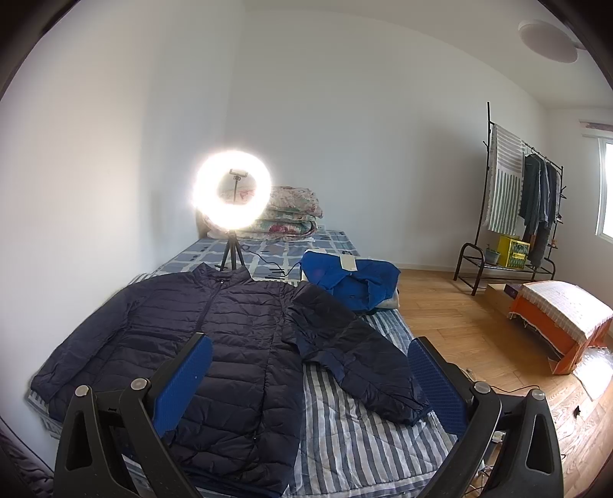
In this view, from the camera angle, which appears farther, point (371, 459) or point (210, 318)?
point (210, 318)

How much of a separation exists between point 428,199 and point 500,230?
756 millimetres

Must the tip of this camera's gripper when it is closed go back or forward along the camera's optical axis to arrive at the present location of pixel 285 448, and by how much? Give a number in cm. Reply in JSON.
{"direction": "forward", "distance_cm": 13.4}

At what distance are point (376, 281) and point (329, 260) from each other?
0.525 ft

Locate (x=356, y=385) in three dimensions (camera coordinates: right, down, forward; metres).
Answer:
(0.095, 0.232, 0.405)

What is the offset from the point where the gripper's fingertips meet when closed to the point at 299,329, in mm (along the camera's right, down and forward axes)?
(-20, 116, 415)

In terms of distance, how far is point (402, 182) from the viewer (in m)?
1.759

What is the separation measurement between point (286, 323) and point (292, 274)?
0.376 m

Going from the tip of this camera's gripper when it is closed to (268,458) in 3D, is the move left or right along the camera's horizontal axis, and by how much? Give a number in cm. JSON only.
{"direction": "left", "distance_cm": 5.5}

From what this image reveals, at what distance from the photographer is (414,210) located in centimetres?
185.3

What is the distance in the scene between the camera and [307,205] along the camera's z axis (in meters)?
1.374

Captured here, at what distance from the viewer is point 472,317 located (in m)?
1.282

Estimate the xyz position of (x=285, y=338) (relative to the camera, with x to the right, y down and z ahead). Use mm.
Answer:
(-50, 169, 522)

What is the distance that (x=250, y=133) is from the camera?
1.595m

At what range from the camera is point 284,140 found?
1.632 metres

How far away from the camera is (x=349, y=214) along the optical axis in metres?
1.864

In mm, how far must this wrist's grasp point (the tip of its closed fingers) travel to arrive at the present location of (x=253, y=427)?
306

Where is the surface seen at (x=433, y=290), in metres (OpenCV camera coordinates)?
(0.988, 0.205, 1.651)

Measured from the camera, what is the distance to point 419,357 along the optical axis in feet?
0.323

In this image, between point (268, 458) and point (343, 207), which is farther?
point (343, 207)

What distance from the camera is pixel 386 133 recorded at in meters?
1.604

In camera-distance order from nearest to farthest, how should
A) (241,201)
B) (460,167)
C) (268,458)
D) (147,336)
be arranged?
(268,458), (147,336), (241,201), (460,167)

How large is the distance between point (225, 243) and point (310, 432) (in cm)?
115.4

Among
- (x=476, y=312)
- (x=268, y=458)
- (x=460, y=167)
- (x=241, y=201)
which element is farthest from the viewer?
(x=460, y=167)

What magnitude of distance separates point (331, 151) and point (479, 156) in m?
1.455

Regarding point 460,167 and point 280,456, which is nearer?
point 280,456

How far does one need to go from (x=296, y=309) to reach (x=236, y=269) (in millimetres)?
329
